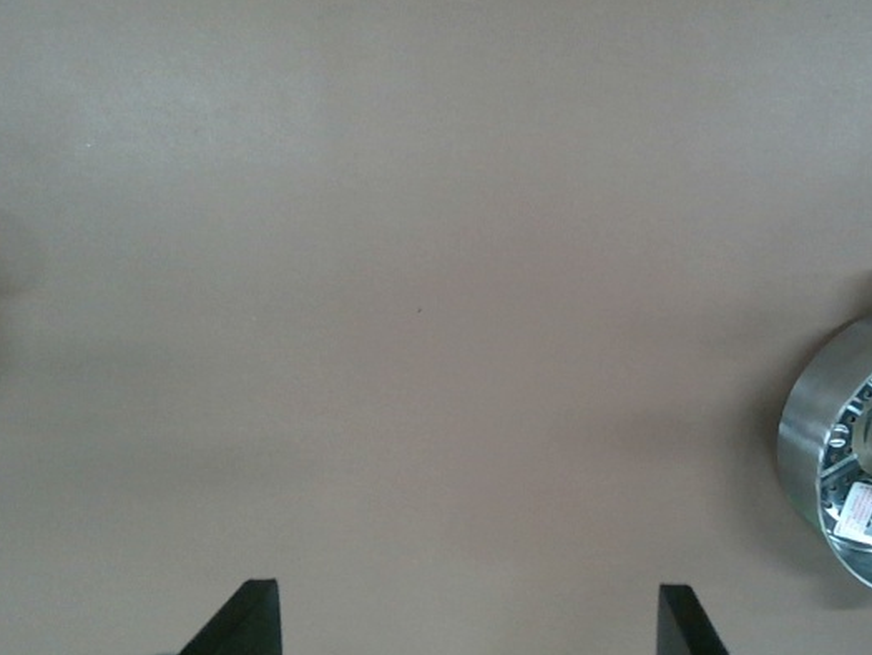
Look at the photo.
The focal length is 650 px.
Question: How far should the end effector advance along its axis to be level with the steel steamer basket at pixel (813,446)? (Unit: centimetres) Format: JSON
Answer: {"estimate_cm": 32.5}

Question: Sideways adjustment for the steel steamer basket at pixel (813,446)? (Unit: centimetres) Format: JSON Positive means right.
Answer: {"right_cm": 24.2}

